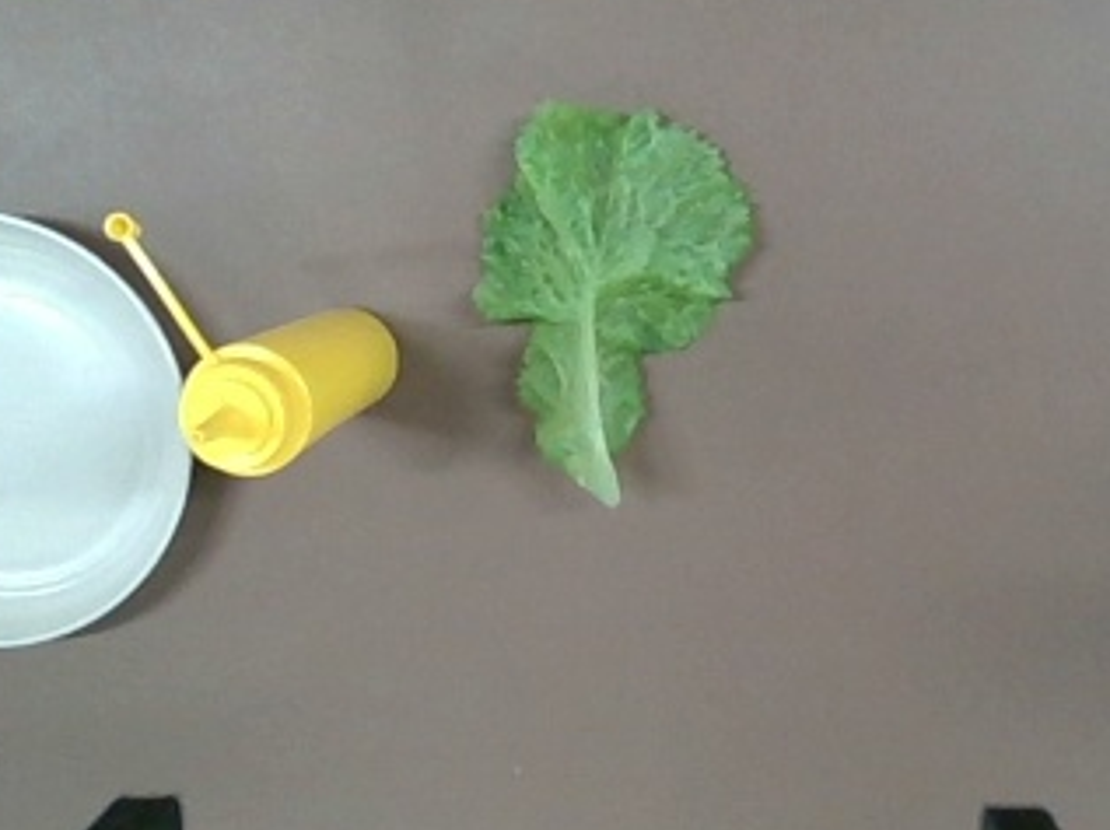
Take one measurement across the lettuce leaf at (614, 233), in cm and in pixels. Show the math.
Physical span ≈ 13.9 cm
Edges: (522, 401), (674, 125)
Span in pixels = √((674 − 522)² + (401 − 125)²) = 315 px
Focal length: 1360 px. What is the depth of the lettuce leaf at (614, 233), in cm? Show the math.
Distance from the camera = focal length × physical span / span in pixels = 1360 × 13.9 / 315 = 60.0 cm
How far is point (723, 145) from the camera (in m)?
0.602
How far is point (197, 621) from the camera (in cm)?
63.5
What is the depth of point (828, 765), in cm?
63.3
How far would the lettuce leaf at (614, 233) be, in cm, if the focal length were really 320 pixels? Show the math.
Distance from the camera = focal length × physical span / span in pixels = 320 × 13.9 / 315 = 14.1 cm
